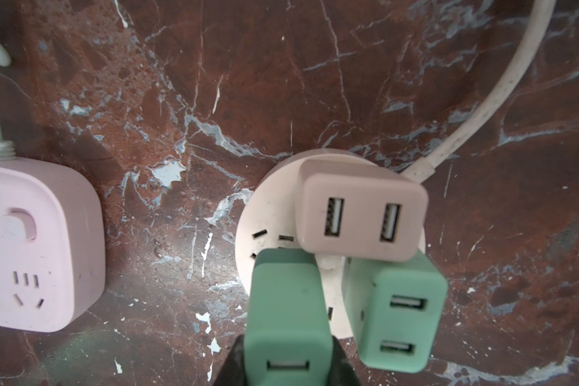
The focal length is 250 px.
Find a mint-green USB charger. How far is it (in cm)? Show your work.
Pixel: (395, 295)
Opposite edges: (392, 262), (402, 371)
Apparent size = sqrt((402 - 392)**2 + (371 - 262)**2) = 109 px
Physical size ~ 4.2 cm
Distance from the camera = focal length * physical size / apparent size = 250 * 4.2 / 109 = 9.6 cm
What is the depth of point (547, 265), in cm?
15.8
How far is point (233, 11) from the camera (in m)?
0.14
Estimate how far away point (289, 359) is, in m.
0.07
